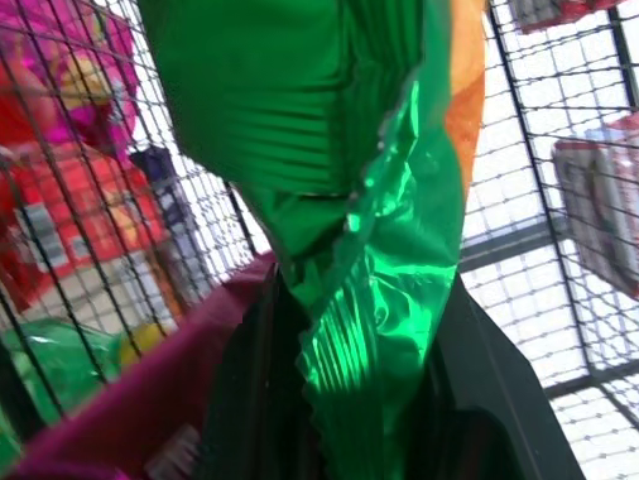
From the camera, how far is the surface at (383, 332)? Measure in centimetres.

6.0 cm.

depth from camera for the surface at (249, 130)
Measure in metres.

0.061 m.

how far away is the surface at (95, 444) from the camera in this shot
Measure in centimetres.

7.4 cm.

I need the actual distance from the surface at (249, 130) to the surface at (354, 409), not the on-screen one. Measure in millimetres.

37 mm.

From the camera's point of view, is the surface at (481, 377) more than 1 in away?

Yes.

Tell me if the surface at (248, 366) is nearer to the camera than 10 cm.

Yes.

